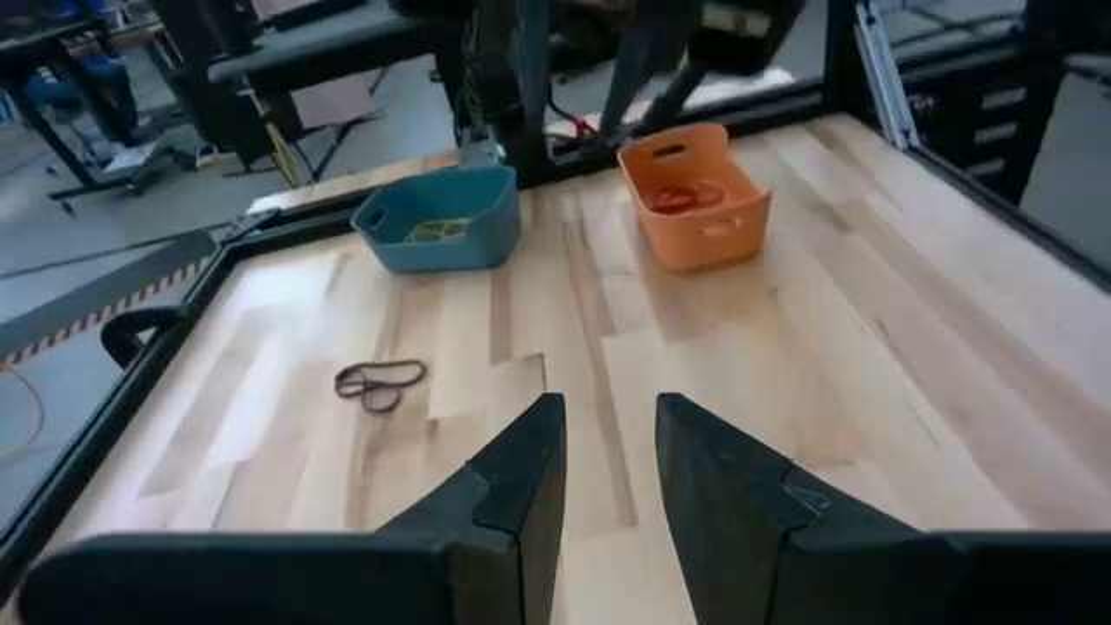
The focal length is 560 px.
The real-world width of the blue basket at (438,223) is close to 0.162 metres.
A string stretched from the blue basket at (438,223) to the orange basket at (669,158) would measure 0.253 metres.
